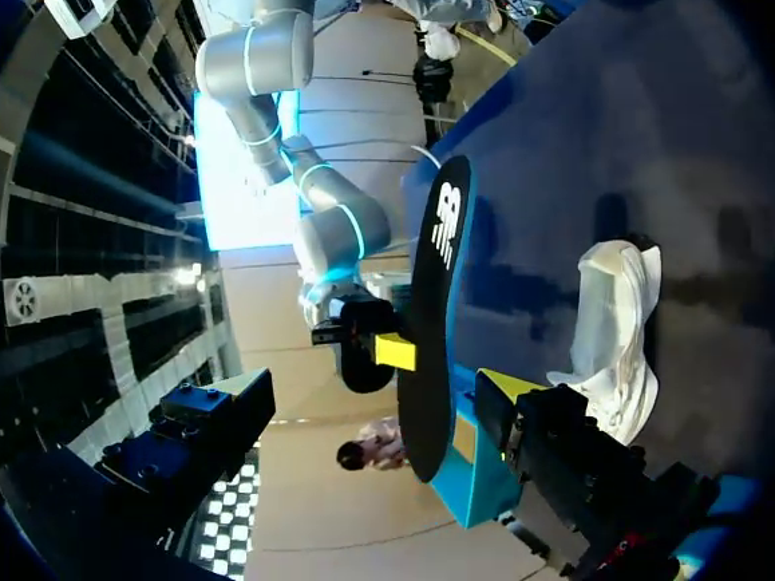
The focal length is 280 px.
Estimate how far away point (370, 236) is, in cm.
46.5
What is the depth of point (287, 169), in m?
0.69
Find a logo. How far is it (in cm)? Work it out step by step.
Position in the image: (449, 198)
Edges: (440, 255), (452, 186)
Span in pixels = √((452 − 440)² + (255 − 186)²) = 70 px
Actual span ≈ 4.7 cm
Distance = focal length × actual span / span in pixels = 280 × 4.7 / 70 = 18.8 cm
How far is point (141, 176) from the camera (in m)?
4.22
